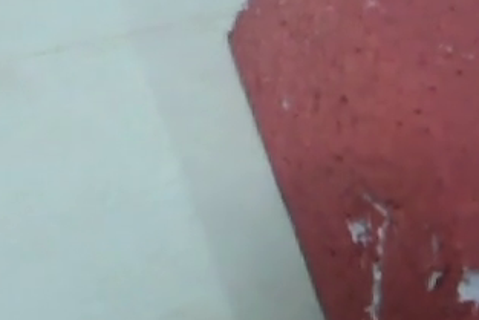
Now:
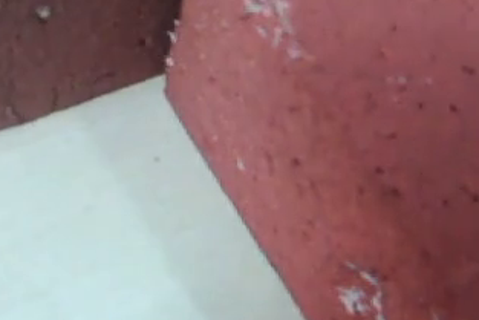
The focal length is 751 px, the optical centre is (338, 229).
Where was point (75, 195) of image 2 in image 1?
hidden
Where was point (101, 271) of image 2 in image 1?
hidden
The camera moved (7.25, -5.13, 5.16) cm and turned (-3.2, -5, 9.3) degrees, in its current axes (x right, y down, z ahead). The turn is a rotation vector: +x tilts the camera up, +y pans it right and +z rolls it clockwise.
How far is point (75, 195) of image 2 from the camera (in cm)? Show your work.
Same point in image 1: hidden, so can't triangulate
Depth by eye: about 13.5 cm
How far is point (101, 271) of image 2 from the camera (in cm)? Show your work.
Same point in image 1: hidden, so can't triangulate
Depth by eye: about 13.1 cm
